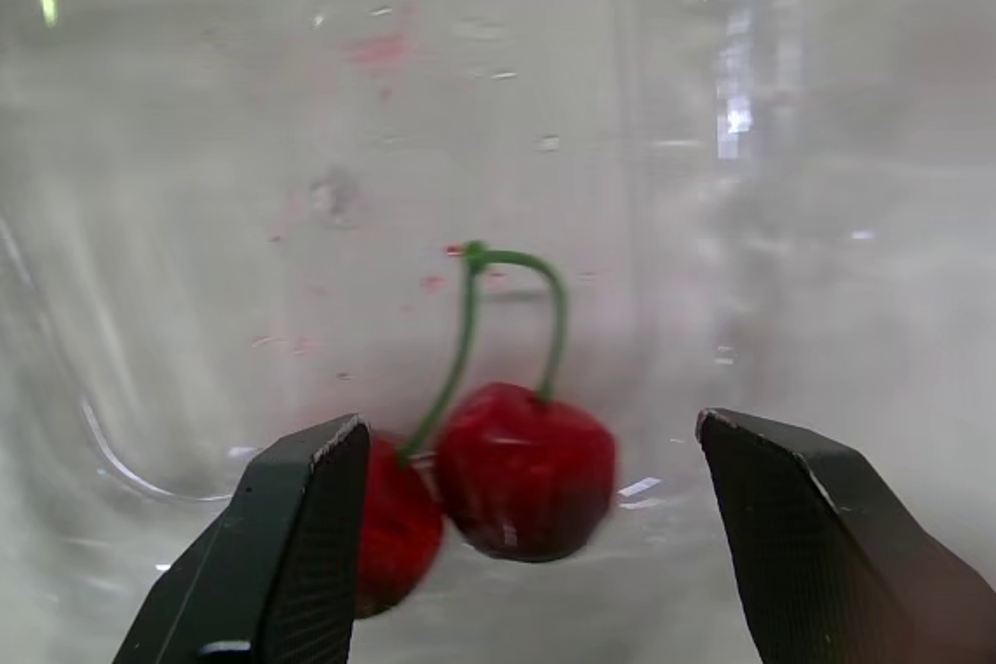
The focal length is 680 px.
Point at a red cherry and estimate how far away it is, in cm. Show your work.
Location: (523, 464)
Edges: (438, 445), (607, 509)
Size in pixels = sqrt((607 - 438)^2 + (509 - 445)^2) = 181 px
Real size ≈ 3.2 cm
Distance from the camera = focal length * real size / size in pixels = 680 * 3.2 / 181 = 12.0 cm
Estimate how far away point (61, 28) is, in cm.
9.5
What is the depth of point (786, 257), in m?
0.123
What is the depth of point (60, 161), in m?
0.102
